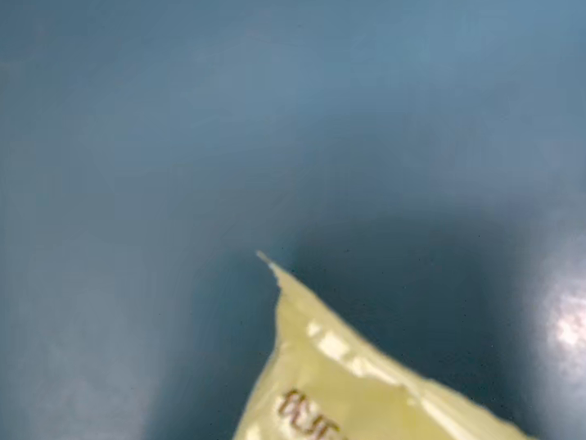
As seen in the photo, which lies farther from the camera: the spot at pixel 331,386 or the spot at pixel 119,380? The spot at pixel 119,380
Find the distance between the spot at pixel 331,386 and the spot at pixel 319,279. 2.0 cm
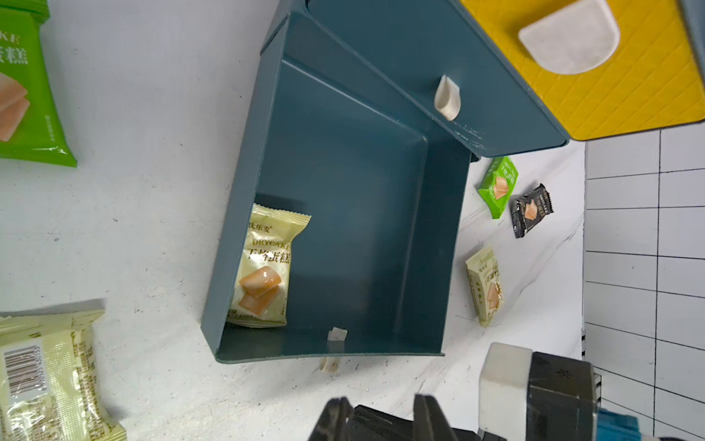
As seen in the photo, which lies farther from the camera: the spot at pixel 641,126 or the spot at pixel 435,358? The spot at pixel 435,358
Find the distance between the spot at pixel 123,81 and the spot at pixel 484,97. 21.6 cm
